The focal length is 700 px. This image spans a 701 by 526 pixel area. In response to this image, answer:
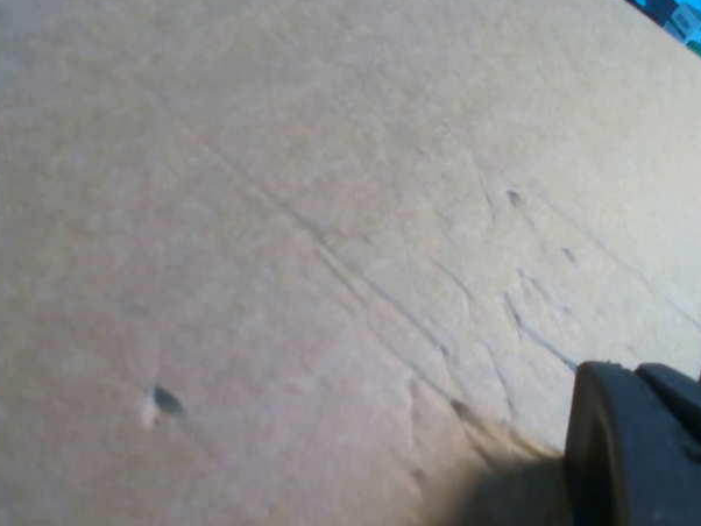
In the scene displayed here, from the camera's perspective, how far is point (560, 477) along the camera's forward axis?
11.7cm

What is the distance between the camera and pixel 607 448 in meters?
0.09

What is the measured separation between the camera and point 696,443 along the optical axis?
8.9 centimetres

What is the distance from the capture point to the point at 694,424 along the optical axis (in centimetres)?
9.4
